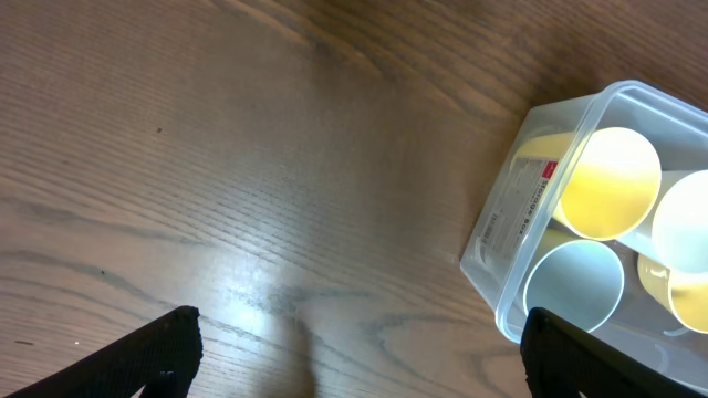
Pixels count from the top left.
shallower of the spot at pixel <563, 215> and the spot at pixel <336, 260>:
spot at pixel <563, 215>
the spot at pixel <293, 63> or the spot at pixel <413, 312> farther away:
spot at pixel <413, 312>
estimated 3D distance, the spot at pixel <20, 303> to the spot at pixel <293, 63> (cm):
30
